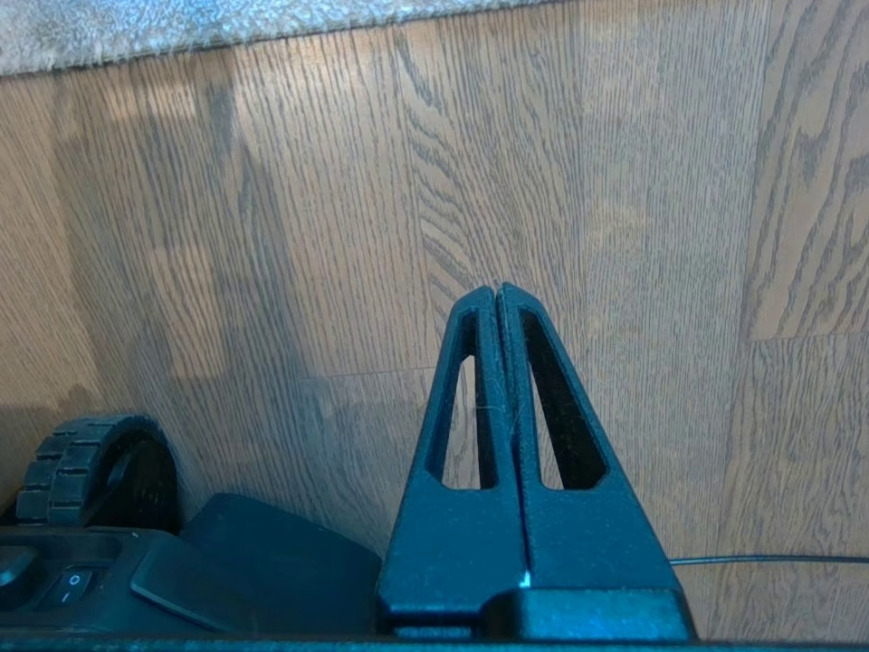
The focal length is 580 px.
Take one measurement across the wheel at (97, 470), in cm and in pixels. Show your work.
Real size ≈ 12.6 cm
Edge pixels: (28, 467), (174, 474)
Size in pixels = √((174 - 28)² + (474 - 467)²) = 146 px
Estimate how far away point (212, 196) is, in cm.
45.4
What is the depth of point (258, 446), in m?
0.553
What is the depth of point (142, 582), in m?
0.341
